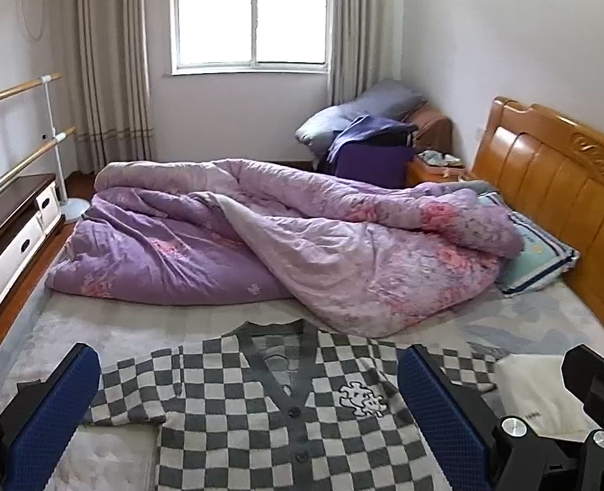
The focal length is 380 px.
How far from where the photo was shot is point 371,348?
3.274 ft

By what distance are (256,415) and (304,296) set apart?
396mm

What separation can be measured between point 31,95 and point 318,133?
89.32 inches

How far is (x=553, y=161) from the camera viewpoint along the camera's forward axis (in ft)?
4.559

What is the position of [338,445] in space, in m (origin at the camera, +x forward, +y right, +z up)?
(0.731, 0.091, -0.430)

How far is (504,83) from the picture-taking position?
181.7 centimetres

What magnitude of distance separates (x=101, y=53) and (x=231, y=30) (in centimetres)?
115.5

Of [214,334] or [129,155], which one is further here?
[129,155]

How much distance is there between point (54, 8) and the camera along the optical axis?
220.4 cm

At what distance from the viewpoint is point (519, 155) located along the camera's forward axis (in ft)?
5.290

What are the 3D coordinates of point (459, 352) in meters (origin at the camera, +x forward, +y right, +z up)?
(1.000, 0.469, -0.307)

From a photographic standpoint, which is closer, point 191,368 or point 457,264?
point 191,368

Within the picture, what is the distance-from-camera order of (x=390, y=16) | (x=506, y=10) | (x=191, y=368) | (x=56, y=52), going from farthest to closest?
(x=390, y=16) > (x=56, y=52) > (x=506, y=10) > (x=191, y=368)

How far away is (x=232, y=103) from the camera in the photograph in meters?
3.095

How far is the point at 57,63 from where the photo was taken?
246.9cm

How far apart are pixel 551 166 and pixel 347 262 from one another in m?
1.126

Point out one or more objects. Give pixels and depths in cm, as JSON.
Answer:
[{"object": "heaped purple quilt", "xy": [279, 247], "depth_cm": 113.1}, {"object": "folded white cloth", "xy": [535, 393], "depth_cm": 68.5}, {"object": "checked cardigan", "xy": [285, 454], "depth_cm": 70.1}]

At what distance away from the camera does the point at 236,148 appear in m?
3.269
